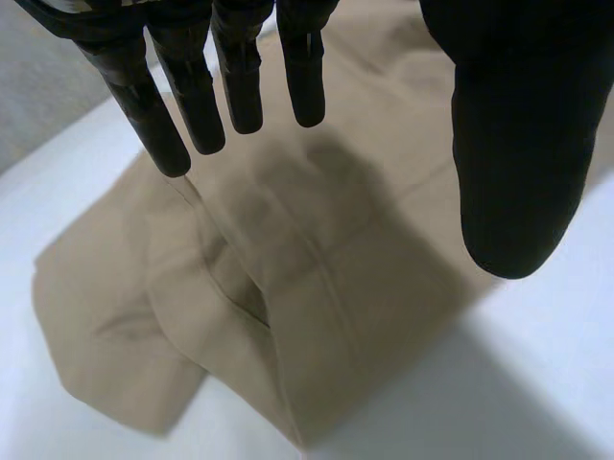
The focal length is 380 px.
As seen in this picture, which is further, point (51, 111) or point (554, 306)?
point (51, 111)

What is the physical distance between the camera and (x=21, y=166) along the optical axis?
0.643m

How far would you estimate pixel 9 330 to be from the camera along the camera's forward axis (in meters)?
0.312

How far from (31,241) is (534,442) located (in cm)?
47.7

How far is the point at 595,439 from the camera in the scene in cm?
17.6

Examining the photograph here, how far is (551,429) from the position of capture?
18.2 centimetres

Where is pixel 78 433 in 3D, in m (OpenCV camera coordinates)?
(-0.150, 0.131, 0.244)

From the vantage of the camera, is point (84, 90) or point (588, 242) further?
point (84, 90)

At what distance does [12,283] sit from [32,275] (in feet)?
0.082

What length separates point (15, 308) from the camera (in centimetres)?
32.9

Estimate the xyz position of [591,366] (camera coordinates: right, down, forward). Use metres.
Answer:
(0.146, 0.069, 0.192)

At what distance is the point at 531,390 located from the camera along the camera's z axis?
0.193 m

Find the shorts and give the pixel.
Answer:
[278,287]

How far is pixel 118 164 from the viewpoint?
17.27 inches

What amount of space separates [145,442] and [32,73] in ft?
2.153

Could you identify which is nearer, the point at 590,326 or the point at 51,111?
the point at 590,326

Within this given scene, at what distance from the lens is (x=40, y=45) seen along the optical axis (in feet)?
1.978

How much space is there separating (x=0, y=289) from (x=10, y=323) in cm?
6.4
